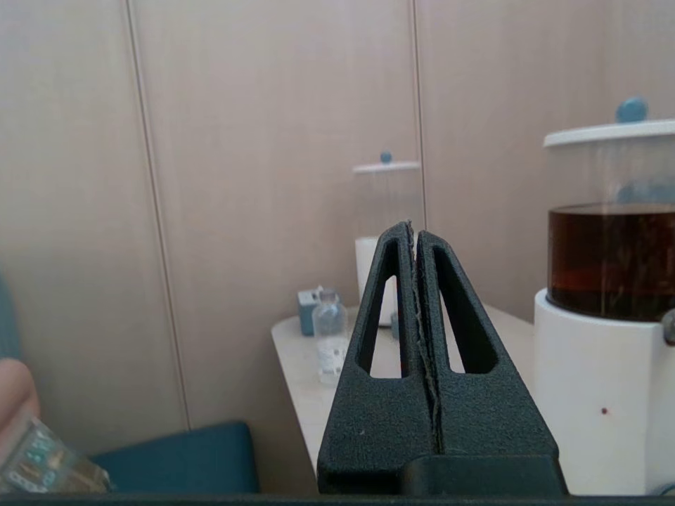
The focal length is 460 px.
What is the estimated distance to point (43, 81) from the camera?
44.37 inches

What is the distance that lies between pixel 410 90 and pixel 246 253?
70.0 centimetres

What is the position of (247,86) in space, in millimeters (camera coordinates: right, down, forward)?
(-244, -451, 1267)

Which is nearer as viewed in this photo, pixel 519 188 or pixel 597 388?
pixel 597 388

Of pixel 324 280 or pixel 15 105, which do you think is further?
pixel 324 280

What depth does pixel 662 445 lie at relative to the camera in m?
0.458

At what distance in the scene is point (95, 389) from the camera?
1.299 metres

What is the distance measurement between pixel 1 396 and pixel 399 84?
1250mm

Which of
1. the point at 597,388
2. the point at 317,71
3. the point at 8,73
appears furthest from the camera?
the point at 317,71

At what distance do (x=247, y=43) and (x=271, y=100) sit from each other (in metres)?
0.155

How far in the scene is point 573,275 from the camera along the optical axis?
0.499m

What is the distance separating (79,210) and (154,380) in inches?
20.20

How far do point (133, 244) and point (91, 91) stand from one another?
1.277ft

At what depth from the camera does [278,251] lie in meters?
1.387

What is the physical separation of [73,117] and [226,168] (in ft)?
1.224

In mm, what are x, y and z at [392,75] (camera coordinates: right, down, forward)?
(166, -530, 1369)

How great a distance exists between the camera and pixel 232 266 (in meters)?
1.352

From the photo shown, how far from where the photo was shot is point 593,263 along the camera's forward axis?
47.9 cm

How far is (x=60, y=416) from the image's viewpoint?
1.283 meters

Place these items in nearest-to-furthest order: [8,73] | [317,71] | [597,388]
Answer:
[597,388], [8,73], [317,71]

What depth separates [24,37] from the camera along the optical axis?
1104 millimetres

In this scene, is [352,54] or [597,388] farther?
[352,54]

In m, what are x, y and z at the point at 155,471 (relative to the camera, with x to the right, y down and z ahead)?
(-0.468, 0.566, 1.199)
